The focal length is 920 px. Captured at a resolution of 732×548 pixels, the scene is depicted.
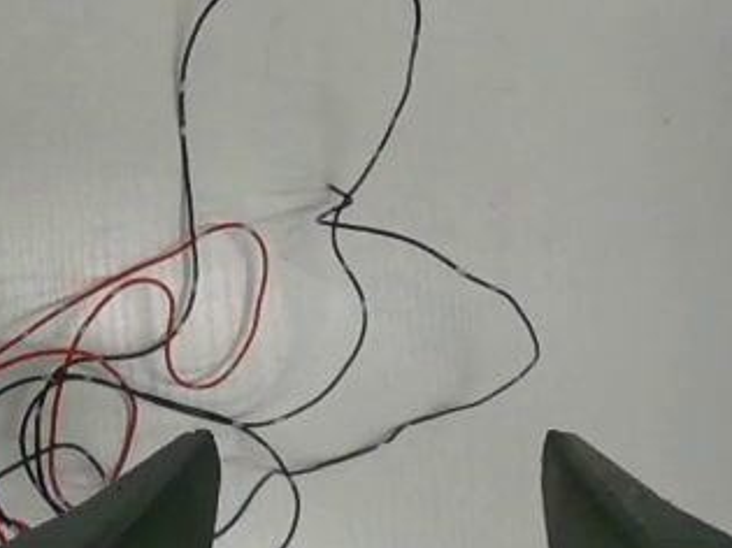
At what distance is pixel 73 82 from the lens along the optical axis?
272 millimetres

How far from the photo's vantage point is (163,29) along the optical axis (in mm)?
286

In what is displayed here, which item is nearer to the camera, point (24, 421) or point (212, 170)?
point (24, 421)

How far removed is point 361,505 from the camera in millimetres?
314

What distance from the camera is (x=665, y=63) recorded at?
1.272 feet

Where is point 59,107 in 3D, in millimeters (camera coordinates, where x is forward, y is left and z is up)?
(270, 92, 48)

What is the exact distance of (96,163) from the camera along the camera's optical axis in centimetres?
27.4

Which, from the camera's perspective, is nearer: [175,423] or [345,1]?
[175,423]

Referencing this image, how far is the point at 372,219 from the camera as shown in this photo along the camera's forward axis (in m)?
0.32

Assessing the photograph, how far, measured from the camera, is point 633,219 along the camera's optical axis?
1.241ft

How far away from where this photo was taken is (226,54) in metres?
0.29

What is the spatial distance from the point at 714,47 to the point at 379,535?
25.7 centimetres

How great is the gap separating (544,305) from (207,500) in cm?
23.8

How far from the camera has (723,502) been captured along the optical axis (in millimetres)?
405

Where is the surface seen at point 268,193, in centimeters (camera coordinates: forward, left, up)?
(30.1, 3.4, 2.5)

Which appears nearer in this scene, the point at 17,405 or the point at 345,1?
the point at 17,405

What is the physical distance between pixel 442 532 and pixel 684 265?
0.16 metres

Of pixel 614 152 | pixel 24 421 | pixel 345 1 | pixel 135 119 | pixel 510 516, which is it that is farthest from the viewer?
pixel 614 152

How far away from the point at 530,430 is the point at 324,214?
12.1 centimetres

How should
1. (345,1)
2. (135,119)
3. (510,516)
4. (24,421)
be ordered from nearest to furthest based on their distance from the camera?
(24,421)
(135,119)
(345,1)
(510,516)

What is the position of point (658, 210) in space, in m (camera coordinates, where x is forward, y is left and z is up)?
(0.385, -0.122, 0.026)

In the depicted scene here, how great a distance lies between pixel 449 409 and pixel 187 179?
0.13 m
